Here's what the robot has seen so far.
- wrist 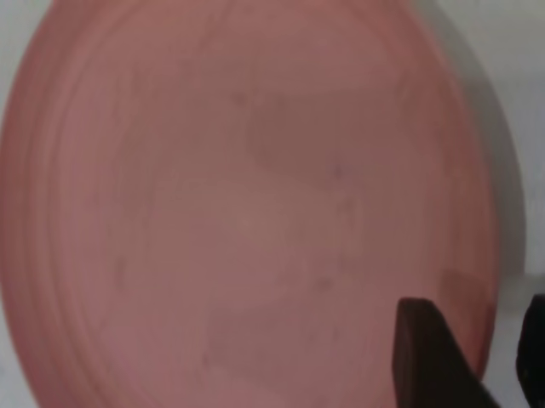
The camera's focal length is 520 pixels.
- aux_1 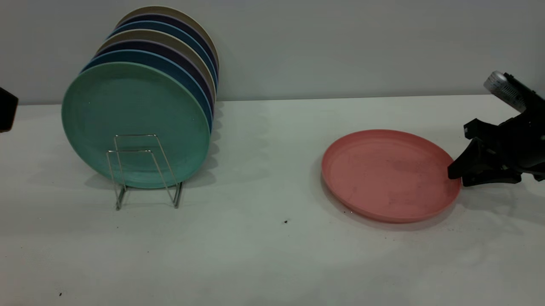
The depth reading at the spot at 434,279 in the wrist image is 15cm.
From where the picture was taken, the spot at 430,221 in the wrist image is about 15cm away.
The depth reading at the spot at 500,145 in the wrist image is 14cm.
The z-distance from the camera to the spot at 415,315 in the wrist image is 11cm.
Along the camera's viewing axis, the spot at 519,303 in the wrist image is 14cm out.
